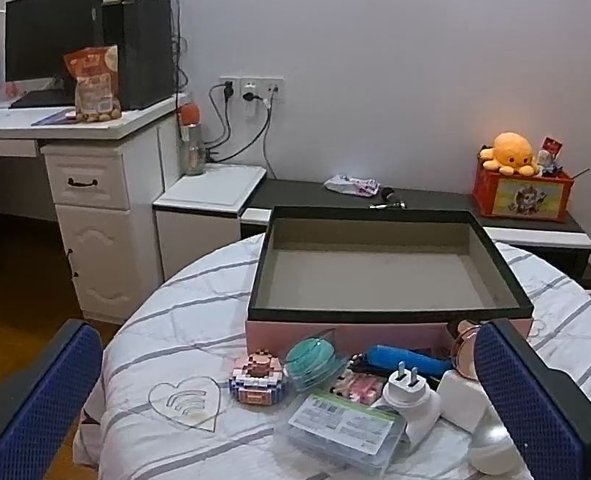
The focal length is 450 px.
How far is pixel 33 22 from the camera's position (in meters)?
1.413

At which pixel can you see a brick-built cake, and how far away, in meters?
(255, 377), 0.381 meters

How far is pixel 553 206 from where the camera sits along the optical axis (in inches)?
53.81

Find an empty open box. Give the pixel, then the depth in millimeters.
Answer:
(368, 274), 556 millimeters

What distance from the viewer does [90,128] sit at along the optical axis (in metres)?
1.165

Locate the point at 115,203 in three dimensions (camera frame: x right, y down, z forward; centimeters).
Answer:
(-54.2, -10.1, 127.7)

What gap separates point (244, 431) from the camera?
0.343m

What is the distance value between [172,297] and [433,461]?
331 mm

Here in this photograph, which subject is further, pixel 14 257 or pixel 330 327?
pixel 14 257

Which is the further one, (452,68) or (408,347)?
(452,68)

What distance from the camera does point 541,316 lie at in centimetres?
46.6

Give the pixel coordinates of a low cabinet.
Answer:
(411,201)

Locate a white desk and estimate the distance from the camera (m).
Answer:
(36, 133), 1.204 m

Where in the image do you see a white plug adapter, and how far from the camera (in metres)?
(407, 395), 0.322 metres

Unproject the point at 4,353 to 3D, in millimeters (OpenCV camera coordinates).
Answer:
(-1008, 425, 1299)

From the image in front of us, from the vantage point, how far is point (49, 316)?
1512 mm

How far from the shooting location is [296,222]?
2.004ft

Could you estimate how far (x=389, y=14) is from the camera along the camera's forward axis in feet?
4.537

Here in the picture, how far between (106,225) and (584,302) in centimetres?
127.3

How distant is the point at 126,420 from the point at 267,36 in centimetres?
144.3

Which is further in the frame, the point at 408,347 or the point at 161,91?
the point at 161,91

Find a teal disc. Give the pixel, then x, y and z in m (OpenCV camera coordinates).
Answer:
[312, 357], at (0.014, 0.095, 0.355)

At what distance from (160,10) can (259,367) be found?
54.28 inches
